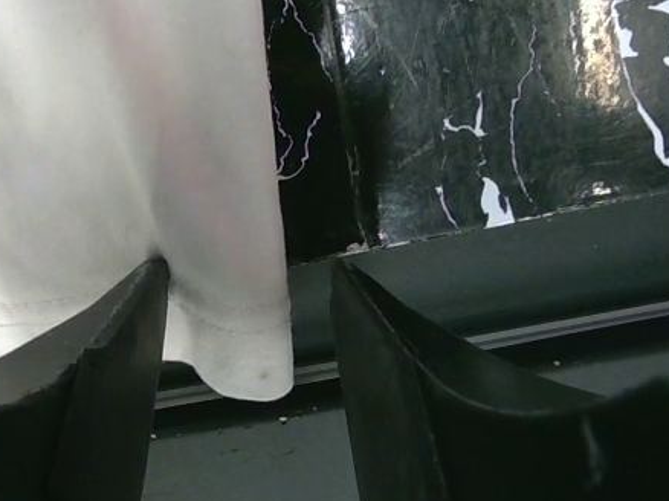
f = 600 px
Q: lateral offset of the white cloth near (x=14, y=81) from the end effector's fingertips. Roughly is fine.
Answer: Left 2 inches.
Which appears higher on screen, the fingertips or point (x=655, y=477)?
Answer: The fingertips are higher in the photo.
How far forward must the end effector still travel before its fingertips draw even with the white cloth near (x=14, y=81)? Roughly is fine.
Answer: About 1 inch.
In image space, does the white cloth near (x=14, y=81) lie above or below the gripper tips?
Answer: The white cloth near (x=14, y=81) appears above the gripper tips in the 2D image.
